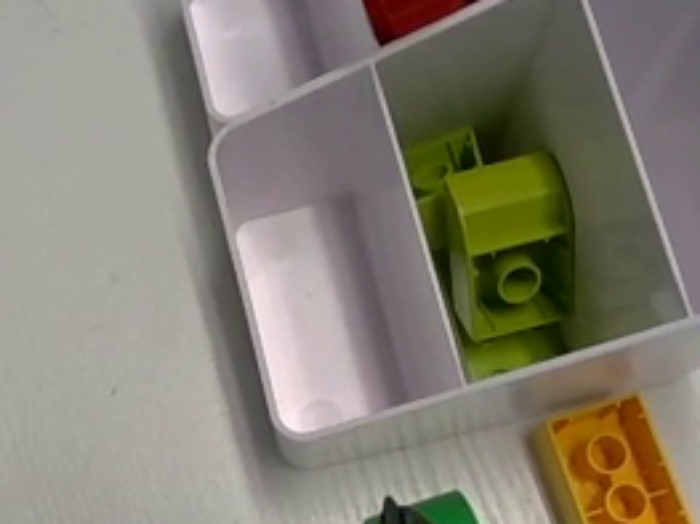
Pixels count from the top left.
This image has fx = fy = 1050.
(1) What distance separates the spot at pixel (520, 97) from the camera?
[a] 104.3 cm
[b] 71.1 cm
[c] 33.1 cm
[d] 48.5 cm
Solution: [c]
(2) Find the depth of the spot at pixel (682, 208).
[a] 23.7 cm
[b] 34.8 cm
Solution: [b]
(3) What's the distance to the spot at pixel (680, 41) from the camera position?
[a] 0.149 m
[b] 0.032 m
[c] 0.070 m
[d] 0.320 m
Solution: [d]
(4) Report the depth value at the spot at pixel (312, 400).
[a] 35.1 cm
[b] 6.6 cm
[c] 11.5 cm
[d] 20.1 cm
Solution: [a]
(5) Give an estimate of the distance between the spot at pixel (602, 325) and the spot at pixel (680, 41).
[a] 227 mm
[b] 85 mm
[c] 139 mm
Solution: [b]
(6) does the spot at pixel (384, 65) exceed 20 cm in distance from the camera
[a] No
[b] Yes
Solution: [b]
